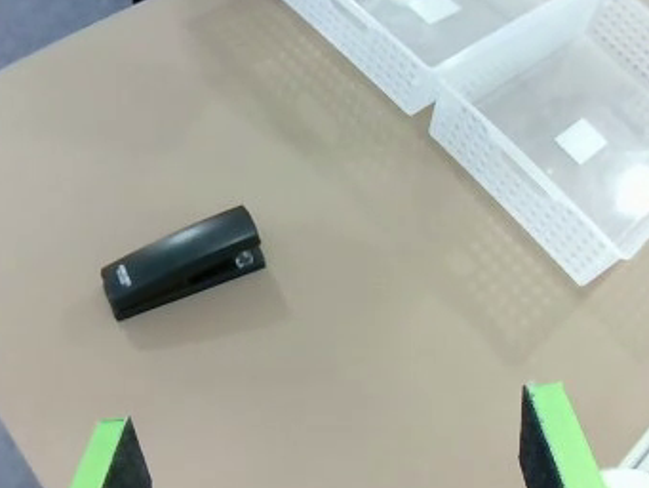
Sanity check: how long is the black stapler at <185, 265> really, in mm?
114 millimeters
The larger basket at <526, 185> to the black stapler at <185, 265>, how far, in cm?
27.4 centimeters
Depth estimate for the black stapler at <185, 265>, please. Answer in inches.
18.7 inches
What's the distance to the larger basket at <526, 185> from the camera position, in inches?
20.8 inches
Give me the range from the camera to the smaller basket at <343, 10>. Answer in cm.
59.4 centimeters
